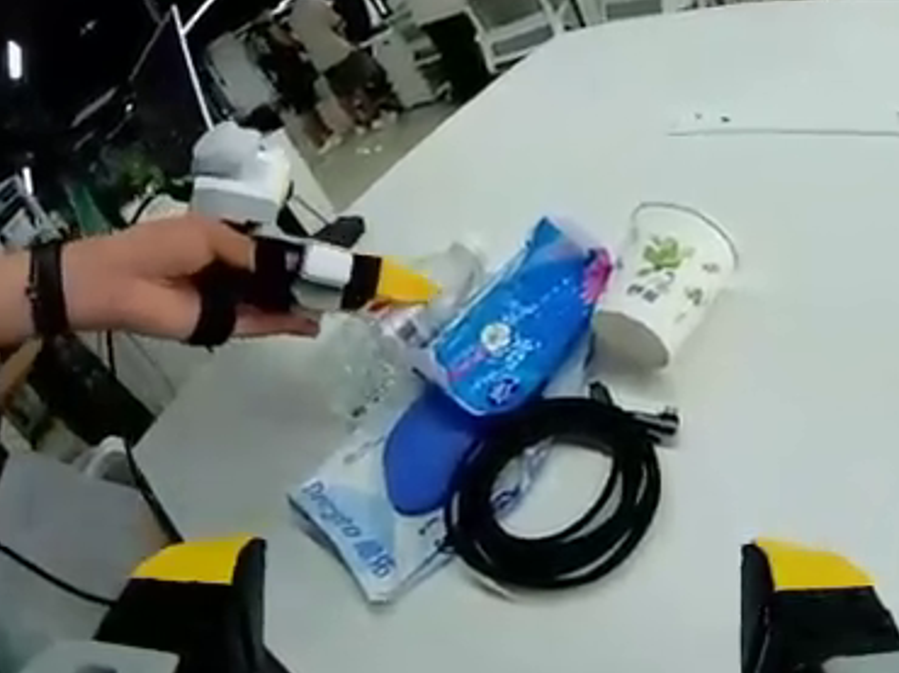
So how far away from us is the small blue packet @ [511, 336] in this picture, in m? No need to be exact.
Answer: About 0.32 metres from the camera.
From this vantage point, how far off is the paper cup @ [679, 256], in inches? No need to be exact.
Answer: The paper cup @ [679, 256] sits about 11 inches away.
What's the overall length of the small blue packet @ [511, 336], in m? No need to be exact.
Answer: It's 0.13 metres long.
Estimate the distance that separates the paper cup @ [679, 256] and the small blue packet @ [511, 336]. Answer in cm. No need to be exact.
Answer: Looks like 11 centimetres.
